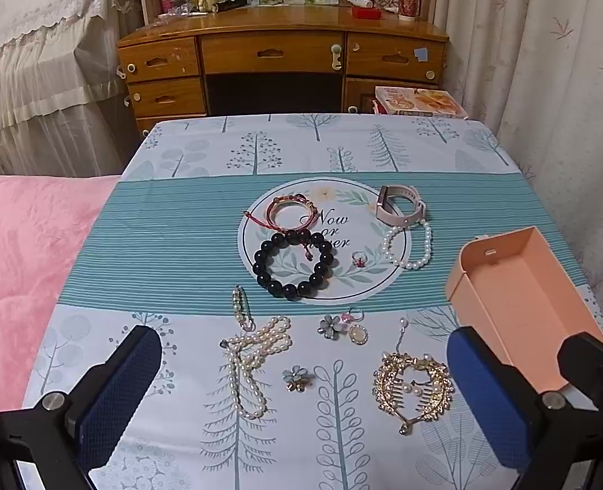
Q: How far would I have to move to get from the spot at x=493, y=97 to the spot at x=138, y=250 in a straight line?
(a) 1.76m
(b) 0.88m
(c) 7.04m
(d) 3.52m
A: (b) 0.88m
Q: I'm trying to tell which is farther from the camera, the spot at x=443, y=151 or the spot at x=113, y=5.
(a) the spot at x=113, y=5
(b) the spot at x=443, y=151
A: (a) the spot at x=113, y=5
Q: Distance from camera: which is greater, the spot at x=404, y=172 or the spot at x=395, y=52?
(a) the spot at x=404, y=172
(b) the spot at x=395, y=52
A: (b) the spot at x=395, y=52
